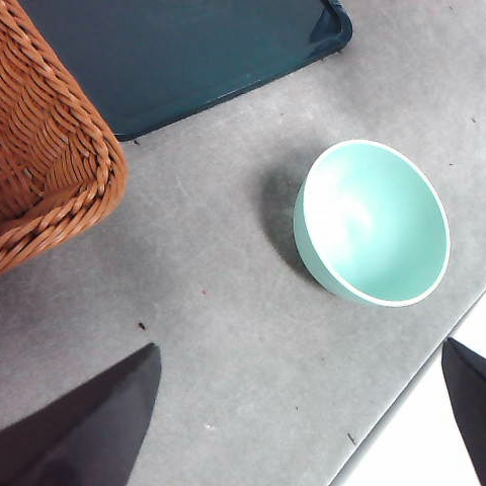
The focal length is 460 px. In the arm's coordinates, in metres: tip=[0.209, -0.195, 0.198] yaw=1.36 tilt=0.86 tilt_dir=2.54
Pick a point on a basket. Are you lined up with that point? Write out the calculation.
Basket: pixel (32, 152)
Spot straight below the gripper: (182, 407)
Error right in the picture: about -0.101 m
Error up in the picture: about 0.129 m
Picture right, in the arm's axes = (cos(yaw), sin(yaw)) = (cos(1.36), sin(1.36)) = (0.209, 0.978)
Picture up, in the arm's axes = (-sin(yaw), cos(yaw)) = (-0.978, 0.209)
Move = error right * picture right + error up * picture up = -0.101 * (0.209, 0.978) + 0.129 * (-0.978, 0.209) = (-0.147, -0.072) m
New position = tip + move = (0.209, -0.195) + (-0.147, -0.072) = (0.062, -0.267) m
Length of the move = sqrt((-0.147)^2 + (-0.072)^2) = 0.164 m
Lined up (within 0.02 m)? 0.164 >= 0.02, so no
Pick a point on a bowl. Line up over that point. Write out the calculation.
Bowl: pixel (377, 224)
Spot straight below the gripper: (182, 407)
Error right in the picture: about 0.142 m
Error up in the picture: about 0.146 m
Picture right, in the arm's axes = (cos(yaw), sin(yaw)) = (cos(1.36), sin(1.36)) = (0.209, 0.978)
Picture up, in the arm's axes = (-sin(yaw), cos(yaw)) = (-0.978, 0.209)
Move = error right * picture right + error up * picture up = 0.142 * (0.209, 0.978) + 0.146 * (-0.978, 0.209) = (-0.113, 0.169) m
New position = tip + move = (0.209, -0.195) + (-0.113, 0.169) = (0.096, -0.026) m
Length of the move = sqrt((-0.113)^2 + 0.169^2) = 0.203 m
Already lined up (within 0.02 m)? 0.203 >= 0.02, so no
